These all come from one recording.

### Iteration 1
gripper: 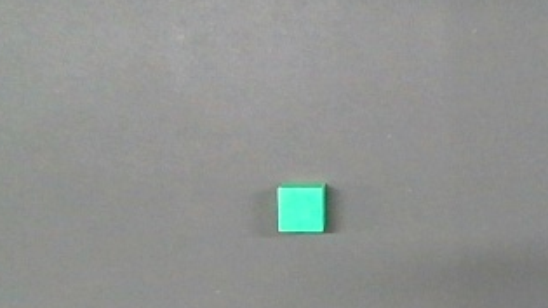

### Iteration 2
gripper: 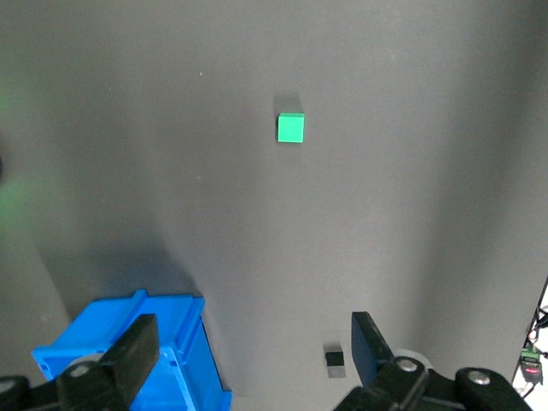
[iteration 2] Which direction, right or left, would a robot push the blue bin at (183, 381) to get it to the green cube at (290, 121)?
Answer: right
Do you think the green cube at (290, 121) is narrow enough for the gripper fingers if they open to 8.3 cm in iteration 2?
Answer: yes
